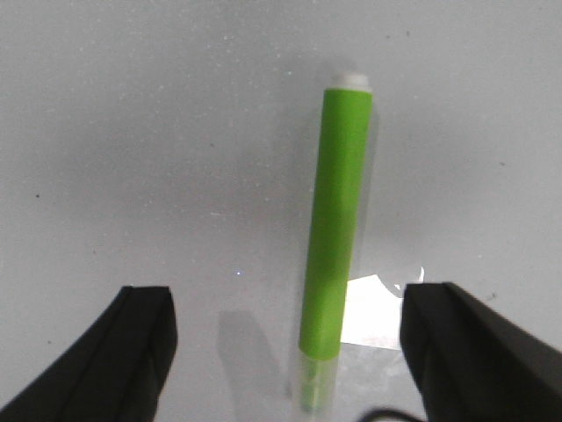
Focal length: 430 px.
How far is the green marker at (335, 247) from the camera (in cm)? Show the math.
Physical span ≈ 1.4 cm
Edge pixels: (309, 245), (351, 249)
Apparent span = √((351 - 309)² + (249 - 245)²) = 42 px
Distance = focal length × physical span / apparent span = 430 × 1.4 / 42 = 14.3 cm
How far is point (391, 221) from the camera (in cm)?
15.5
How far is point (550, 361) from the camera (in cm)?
7.3
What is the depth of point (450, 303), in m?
0.098
